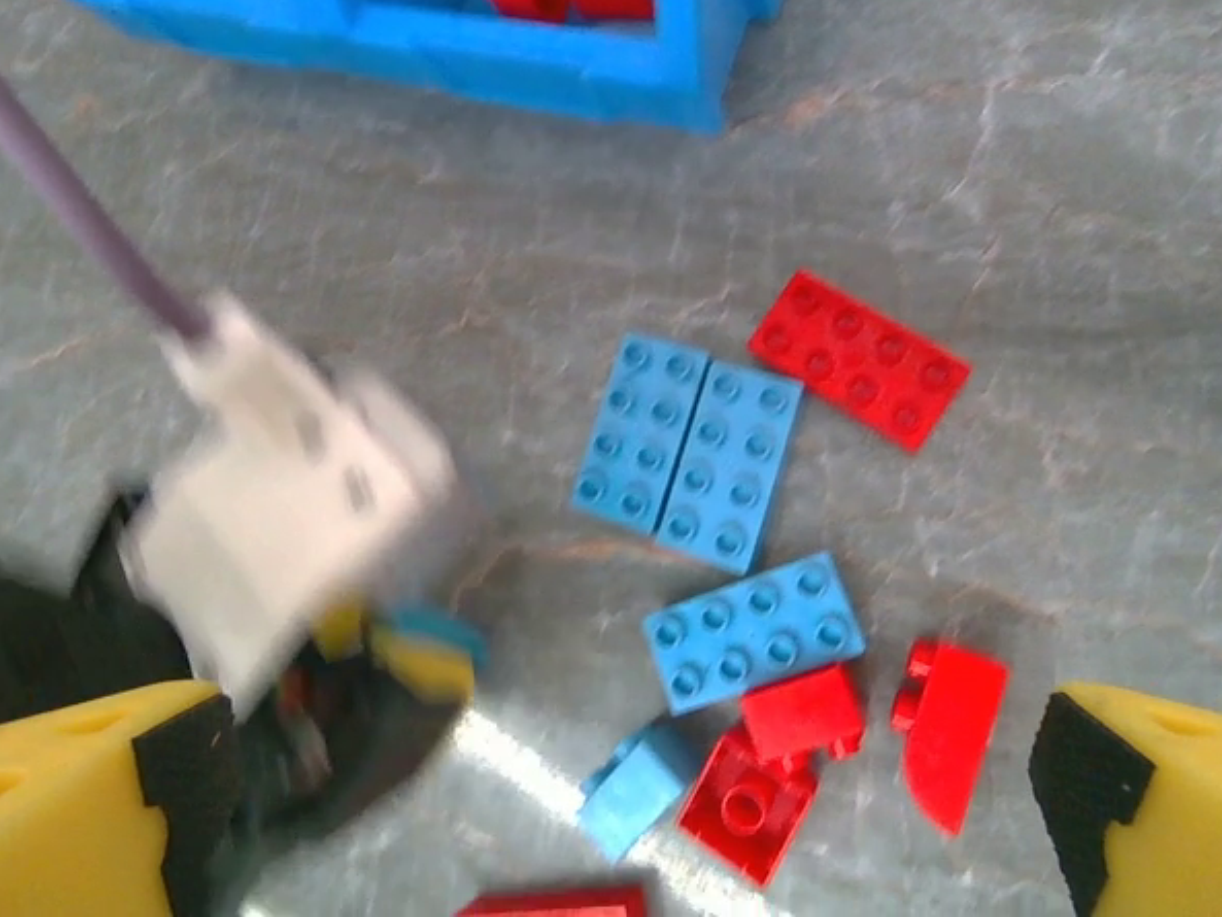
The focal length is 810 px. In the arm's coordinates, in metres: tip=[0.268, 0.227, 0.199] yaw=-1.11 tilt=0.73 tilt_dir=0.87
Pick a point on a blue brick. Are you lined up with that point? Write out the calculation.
Blue brick: pixel (759, 633)
Going straight down, the gripper lands at: (811, 634)
Offset right in the image ~ -0.017 m
Offset up in the image ~ 0.000 m
Image right, in the arm's axes = (cos(yaw), sin(yaw)) = (cos(-1.11), sin(-1.11)) = (0.445, -0.896)
Image up, in the arm's axes = (-sin(yaw), cos(yaw)) = (0.896, 0.445)
Move = offset right * image right + offset up * image up = -0.017 * (0.445, -0.896) + 0.000 * (0.896, 0.445) = (-0.008, 0.015) m
Goal = tip + move = (0.268, 0.227) + (-0.008, 0.015) = (0.260, 0.242) m
Length of the move = sqrt((-0.008)**2 + 0.015**2) = 0.017 m
Lined up (within 0.02 m)? 0.017 < 0.02, so yes
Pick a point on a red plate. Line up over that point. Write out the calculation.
Red plate: pixel (862, 357)
Going straight down, the gripper lands at: (811, 634)
Offset right in the image ~ 0.019 m
Offset up in the image ~ 0.085 m
Image right, in the arm's axes = (cos(yaw), sin(yaw)) = (cos(-1.11), sin(-1.11)) = (0.445, -0.896)
Image up, in the arm's axes = (-sin(yaw), cos(yaw)) = (0.896, 0.445)
Move = offset right * image right + offset up * image up = 0.019 * (0.445, -0.896) + 0.085 * (0.896, 0.445) = (0.085, 0.021) m
Goal = tip + move = (0.268, 0.227) + (0.085, 0.021) = (0.353, 0.248) m
Length of the move = sqrt(0.085**2 + 0.021**2) = 0.088 m
Lined up to begin with (within 0.02 m)? 0.088 >= 0.02, so no
